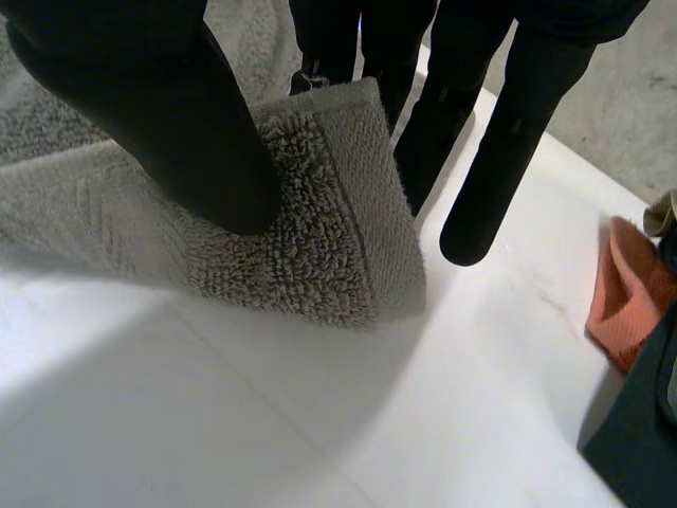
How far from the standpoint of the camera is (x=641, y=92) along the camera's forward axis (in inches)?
16.62

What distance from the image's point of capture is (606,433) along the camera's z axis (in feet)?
0.513

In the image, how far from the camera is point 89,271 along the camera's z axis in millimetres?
123

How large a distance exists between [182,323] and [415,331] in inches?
3.28

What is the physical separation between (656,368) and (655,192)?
14.86 inches

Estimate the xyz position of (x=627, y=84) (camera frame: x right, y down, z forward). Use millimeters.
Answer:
(301, -171, 424)

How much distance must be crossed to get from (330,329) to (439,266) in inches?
2.70

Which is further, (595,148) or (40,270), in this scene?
(595,148)

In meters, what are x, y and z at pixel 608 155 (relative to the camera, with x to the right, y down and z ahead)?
(0.306, -0.107, 0.461)

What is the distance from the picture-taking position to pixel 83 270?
0.401 feet

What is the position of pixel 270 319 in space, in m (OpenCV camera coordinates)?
(-0.021, 0.022, 0.136)

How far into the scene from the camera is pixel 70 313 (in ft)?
0.375

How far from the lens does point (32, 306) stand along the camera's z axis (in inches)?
4.40

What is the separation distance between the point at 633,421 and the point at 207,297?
0.163 meters

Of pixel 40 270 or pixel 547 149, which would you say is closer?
pixel 40 270

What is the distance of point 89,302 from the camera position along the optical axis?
0.118 m

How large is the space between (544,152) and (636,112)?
0.439 feet

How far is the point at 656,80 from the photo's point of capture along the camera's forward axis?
41.3cm

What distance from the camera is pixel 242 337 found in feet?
0.422

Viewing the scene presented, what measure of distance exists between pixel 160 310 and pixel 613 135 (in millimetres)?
504

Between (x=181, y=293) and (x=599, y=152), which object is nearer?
(x=181, y=293)
